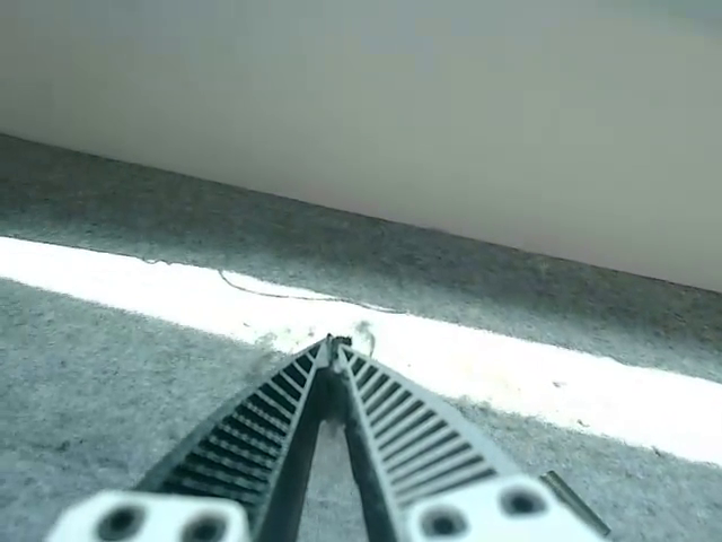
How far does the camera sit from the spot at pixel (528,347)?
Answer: roughly 0.350 meters
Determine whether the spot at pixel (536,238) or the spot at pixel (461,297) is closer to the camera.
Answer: the spot at pixel (461,297)
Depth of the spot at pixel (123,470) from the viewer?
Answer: roughly 0.225 meters
